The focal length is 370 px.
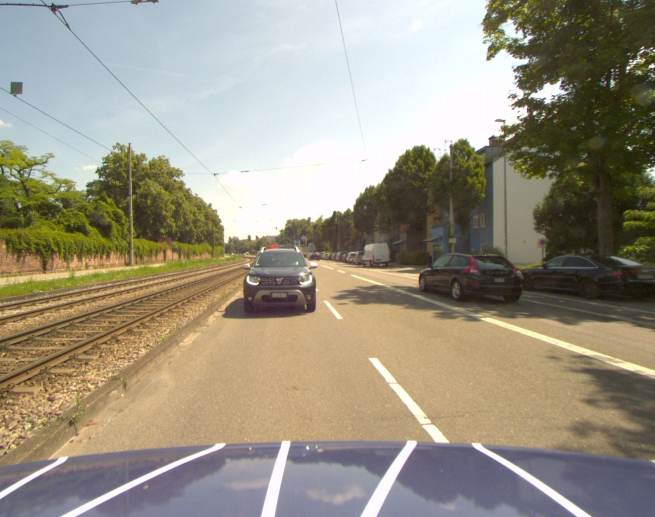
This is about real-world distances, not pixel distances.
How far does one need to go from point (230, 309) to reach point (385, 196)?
37541 mm

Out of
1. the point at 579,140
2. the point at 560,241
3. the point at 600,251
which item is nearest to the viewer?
the point at 579,140

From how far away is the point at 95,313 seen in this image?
31.8ft

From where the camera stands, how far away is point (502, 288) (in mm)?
9245

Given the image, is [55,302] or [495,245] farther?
[495,245]

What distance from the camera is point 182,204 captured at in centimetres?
5131

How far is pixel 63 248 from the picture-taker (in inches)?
853

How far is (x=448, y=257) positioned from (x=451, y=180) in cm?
645

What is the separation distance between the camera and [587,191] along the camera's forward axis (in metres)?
21.8

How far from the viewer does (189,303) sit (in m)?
11.5

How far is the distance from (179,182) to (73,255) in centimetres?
4216

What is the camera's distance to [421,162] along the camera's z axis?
4177 cm

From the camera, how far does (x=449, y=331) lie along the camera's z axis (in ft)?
24.8

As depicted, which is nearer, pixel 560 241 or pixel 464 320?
pixel 464 320

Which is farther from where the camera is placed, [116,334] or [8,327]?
[8,327]

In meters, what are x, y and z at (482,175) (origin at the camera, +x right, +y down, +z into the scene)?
(12.60, -6.92, 32.44)

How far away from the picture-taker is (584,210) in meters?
21.6

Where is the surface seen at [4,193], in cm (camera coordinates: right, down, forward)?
(-3341, -672, 3473)

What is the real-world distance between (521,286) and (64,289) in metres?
15.3

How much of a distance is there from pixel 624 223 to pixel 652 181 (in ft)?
11.1

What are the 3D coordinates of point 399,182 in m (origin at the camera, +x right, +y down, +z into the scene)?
(7.77, -8.51, 42.88)

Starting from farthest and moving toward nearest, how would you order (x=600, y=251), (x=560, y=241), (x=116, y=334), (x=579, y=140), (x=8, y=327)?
(x=560, y=241) → (x=600, y=251) → (x=579, y=140) → (x=8, y=327) → (x=116, y=334)

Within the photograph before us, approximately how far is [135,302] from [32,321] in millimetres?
2866
